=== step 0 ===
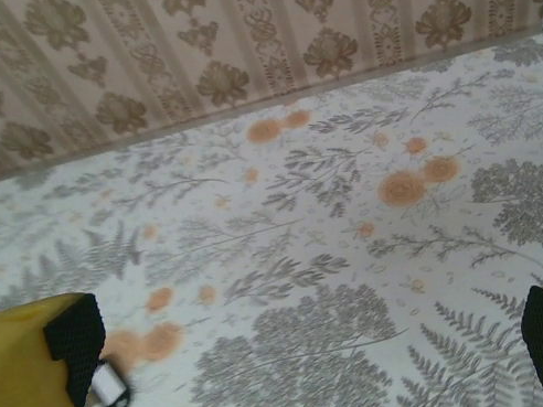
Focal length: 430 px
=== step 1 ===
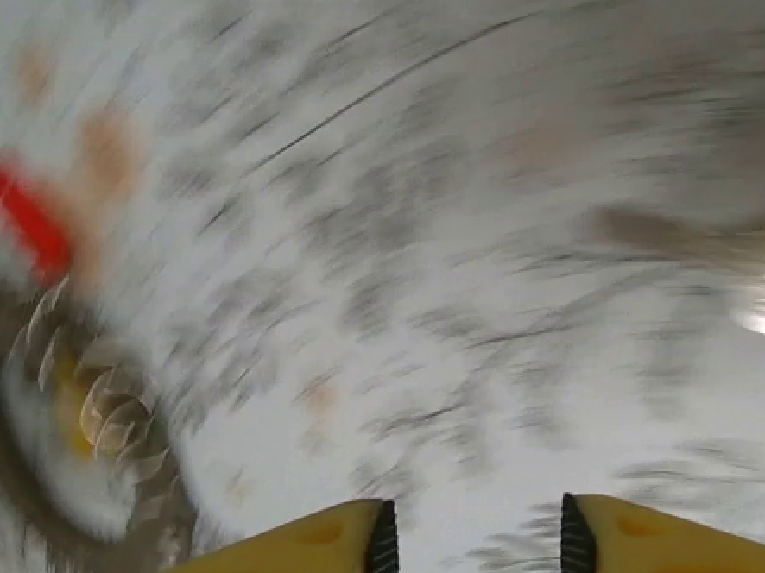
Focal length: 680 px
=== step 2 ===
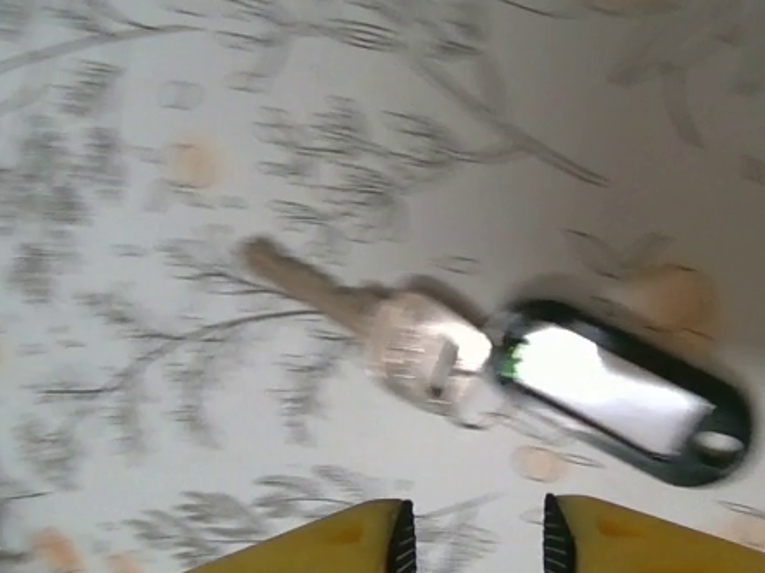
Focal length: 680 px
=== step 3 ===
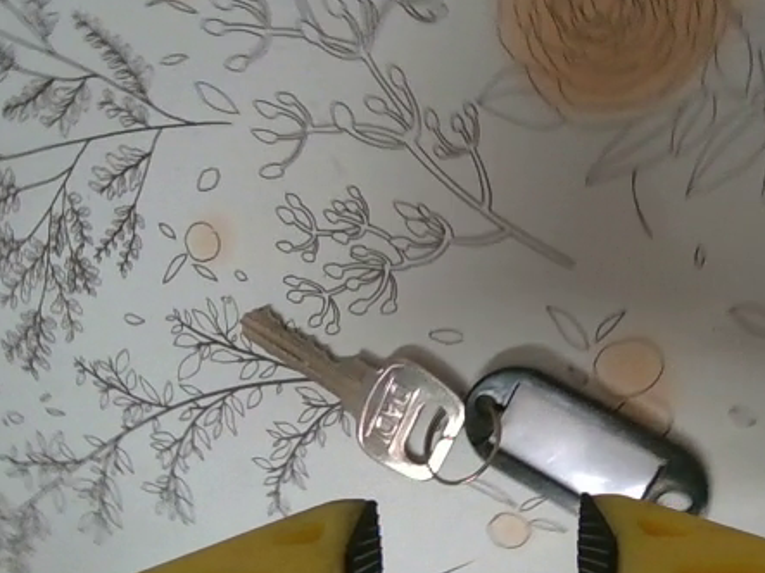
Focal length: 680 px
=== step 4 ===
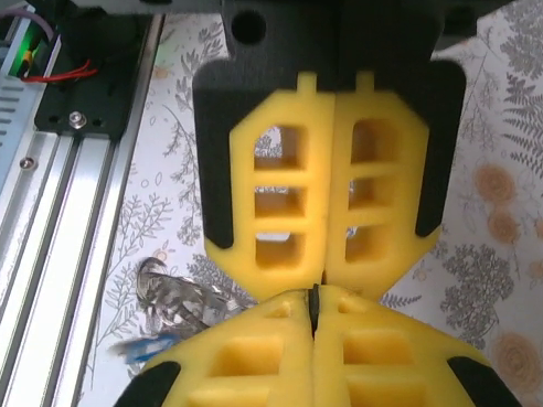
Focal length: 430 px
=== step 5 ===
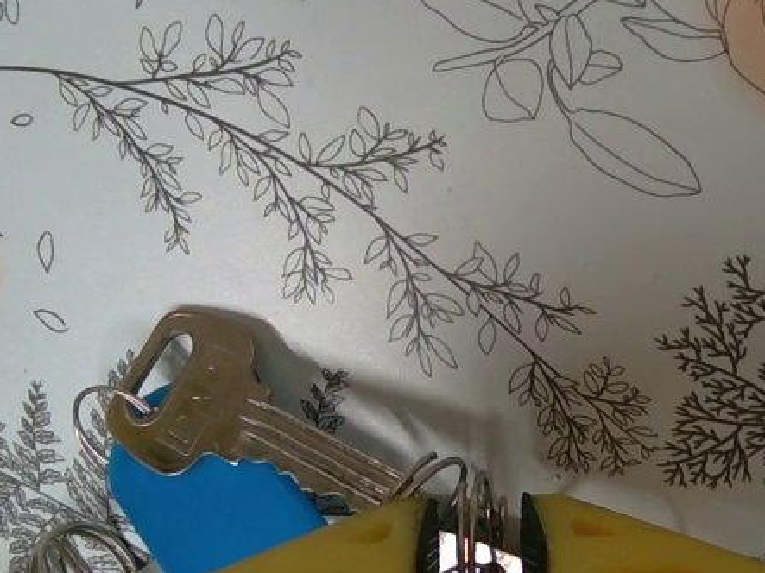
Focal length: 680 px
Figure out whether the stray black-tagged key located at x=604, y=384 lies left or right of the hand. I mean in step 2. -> right
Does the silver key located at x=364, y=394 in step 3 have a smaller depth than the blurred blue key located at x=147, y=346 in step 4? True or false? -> true
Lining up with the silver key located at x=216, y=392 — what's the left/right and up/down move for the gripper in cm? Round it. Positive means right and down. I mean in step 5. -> (-4, -1)
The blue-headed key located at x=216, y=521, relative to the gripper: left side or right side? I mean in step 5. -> left
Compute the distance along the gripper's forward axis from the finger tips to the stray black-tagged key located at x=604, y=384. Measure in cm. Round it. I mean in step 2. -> 3
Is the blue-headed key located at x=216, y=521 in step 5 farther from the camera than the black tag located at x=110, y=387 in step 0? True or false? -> false
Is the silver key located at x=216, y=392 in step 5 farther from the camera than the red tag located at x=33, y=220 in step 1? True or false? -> false
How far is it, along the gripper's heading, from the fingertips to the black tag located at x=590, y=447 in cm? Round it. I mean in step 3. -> 3
